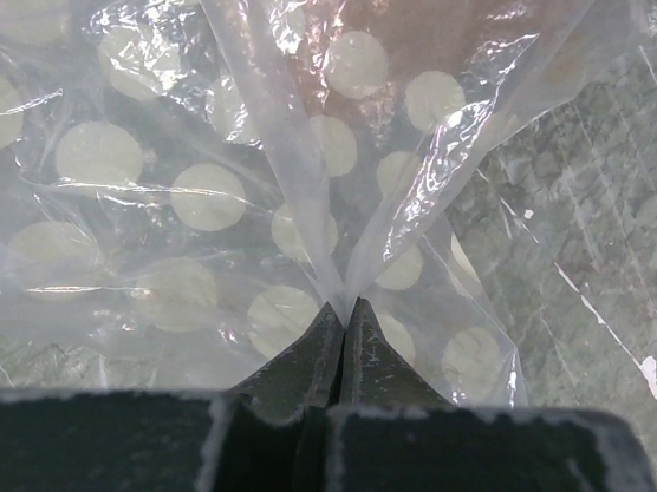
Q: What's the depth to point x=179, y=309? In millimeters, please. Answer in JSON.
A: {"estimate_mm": 299}
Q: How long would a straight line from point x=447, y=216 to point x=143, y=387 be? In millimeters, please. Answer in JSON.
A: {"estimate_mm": 216}
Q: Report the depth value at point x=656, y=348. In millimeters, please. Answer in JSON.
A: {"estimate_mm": 314}
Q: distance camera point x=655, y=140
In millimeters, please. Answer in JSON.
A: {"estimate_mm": 361}
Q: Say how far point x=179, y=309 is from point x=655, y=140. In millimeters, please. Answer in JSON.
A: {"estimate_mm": 355}
